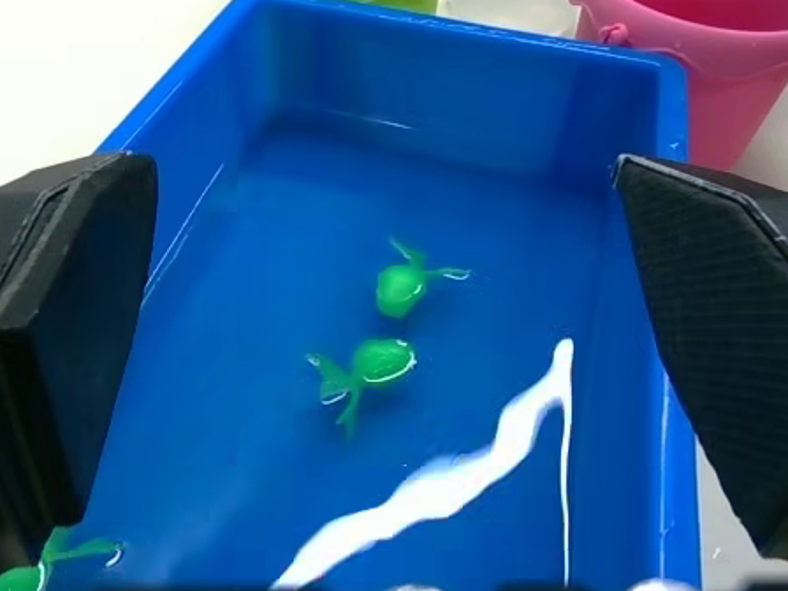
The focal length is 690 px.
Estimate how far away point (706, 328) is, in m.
0.074
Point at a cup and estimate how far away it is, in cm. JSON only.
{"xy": [746, 11], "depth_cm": 34.4}
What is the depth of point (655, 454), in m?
0.157
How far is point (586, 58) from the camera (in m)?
0.277
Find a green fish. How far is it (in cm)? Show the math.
Pixel: (382, 361)
Edge pixels: (320, 399), (402, 377)
Size in the image = √((402 - 320)² + (399 - 377)²) = 85 px
Physical size ≈ 2.9 cm
Depth = focal length × physical size / size in the image = 690 × 2.9 / 85 = 23.5 cm
